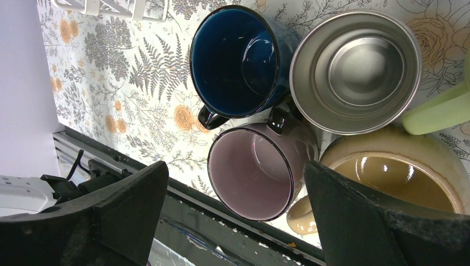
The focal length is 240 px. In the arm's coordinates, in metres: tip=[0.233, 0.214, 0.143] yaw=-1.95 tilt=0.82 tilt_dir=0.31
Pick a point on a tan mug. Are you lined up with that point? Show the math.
Tan mug: at (422, 166)
Spot straight below the gripper: (276, 142)
Gap right in the picture: about 0.095 m
Gap up in the picture: about 0.004 m
Picture right, in the arm's axes = (cos(yaw), sin(yaw)) = (cos(-1.95), sin(-1.95)) = (-0.370, -0.929)
Picture up, in the arm's axes = (-sin(yaw), cos(yaw)) = (0.929, -0.370)
Move = gap right * picture right + gap up * picture up = 0.095 * (-0.370, -0.929) + 0.004 * (0.929, -0.370) = (-0.031, -0.090) m
New position = tip + move = (0.233, 0.214) + (-0.031, -0.090) = (0.202, 0.124) m
Length of the move = sqrt((-0.031)^2 + (-0.090)^2) = 0.095 m
Lined up (within 0.02 m)? 0.095 >= 0.02, so no
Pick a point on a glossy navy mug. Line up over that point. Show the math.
Glossy navy mug: at (244, 45)
Spot straight below the gripper: (276, 142)
Gap right in the picture: about -0.072 m
Gap up in the picture: about 0.082 m
Picture right, in the arm's axes = (cos(yaw), sin(yaw)) = (cos(-1.95), sin(-1.95)) = (-0.370, -0.929)
Picture up, in the arm's axes = (-sin(yaw), cos(yaw)) = (0.929, -0.370)
Move = gap right * picture right + gap up * picture up = -0.072 * (-0.370, -0.929) + 0.082 * (0.929, -0.370) = (0.103, 0.037) m
New position = tip + move = (0.233, 0.214) + (0.103, 0.037) = (0.336, 0.251) m
Length of the move = sqrt(0.103^2 + 0.037^2) = 0.109 m
Already lined up (within 0.02 m)? 0.109 >= 0.02, so no
